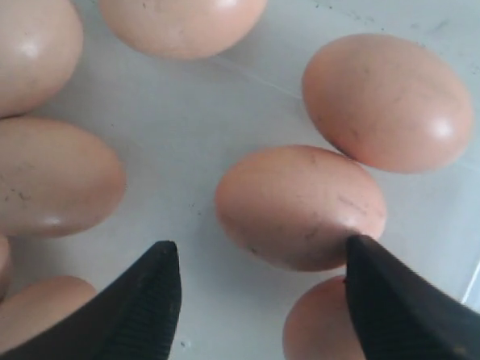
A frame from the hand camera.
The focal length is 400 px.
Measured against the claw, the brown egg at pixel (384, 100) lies right.
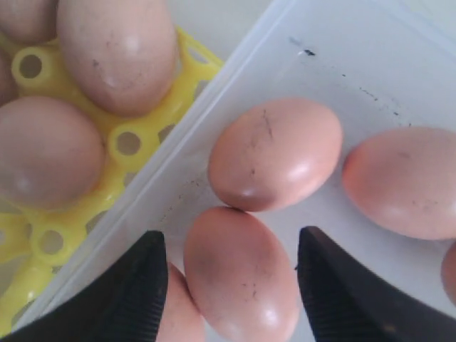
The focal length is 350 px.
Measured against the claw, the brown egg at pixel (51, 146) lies left.
